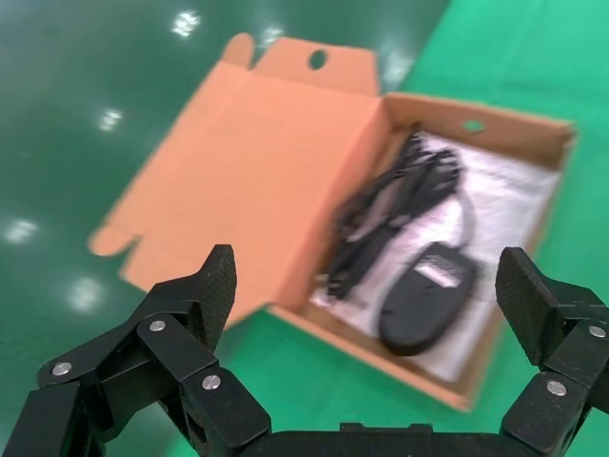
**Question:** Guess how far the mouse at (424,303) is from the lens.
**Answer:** around 34 centimetres

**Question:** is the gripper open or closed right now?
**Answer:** The gripper is open, with a wide gap between its fingers.

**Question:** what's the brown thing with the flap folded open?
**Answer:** a cardboard box

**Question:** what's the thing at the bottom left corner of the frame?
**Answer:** It's part of the black gripper, its left finger and linkage.

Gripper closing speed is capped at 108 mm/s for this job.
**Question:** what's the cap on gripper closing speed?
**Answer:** The closing speed is capped at 108 mm/s.

